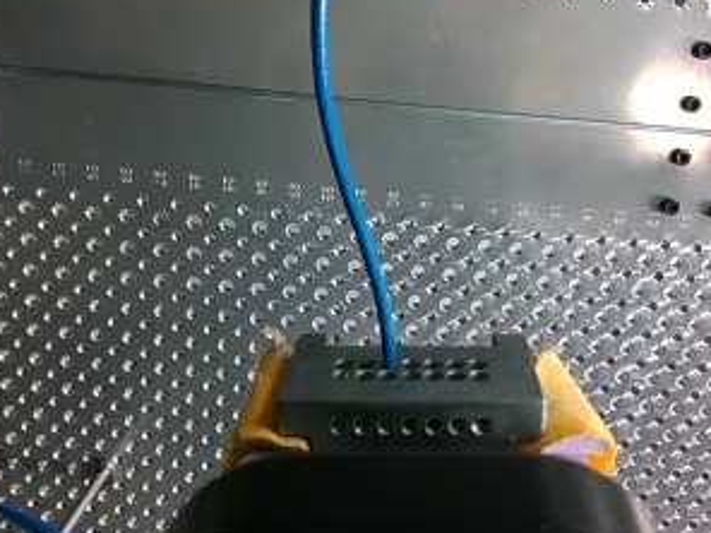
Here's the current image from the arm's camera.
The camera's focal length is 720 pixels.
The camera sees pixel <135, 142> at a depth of 44 cm.
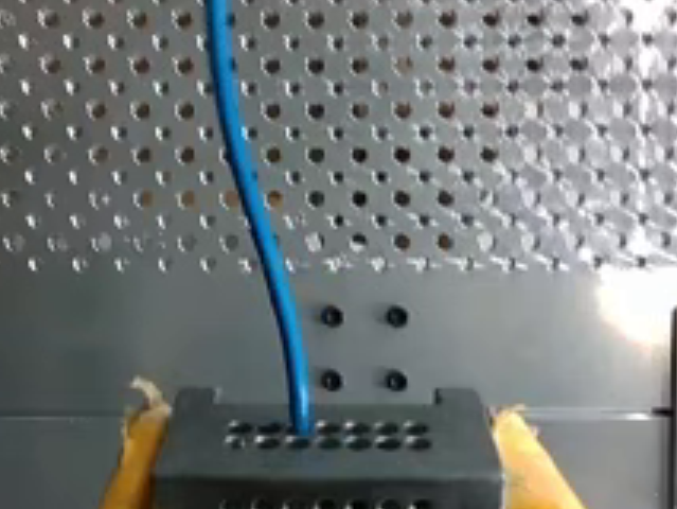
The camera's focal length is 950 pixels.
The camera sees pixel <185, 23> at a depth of 45 cm.
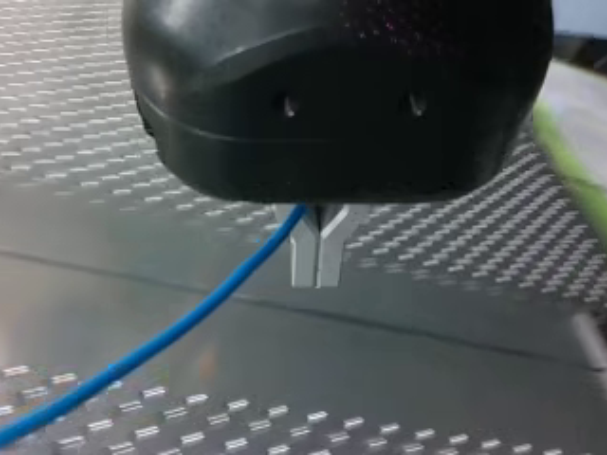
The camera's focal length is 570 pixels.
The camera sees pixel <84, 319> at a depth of 27 cm.
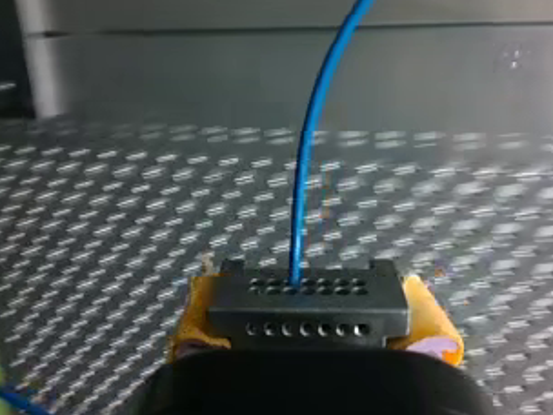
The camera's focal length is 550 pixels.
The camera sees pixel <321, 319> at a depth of 11 cm.
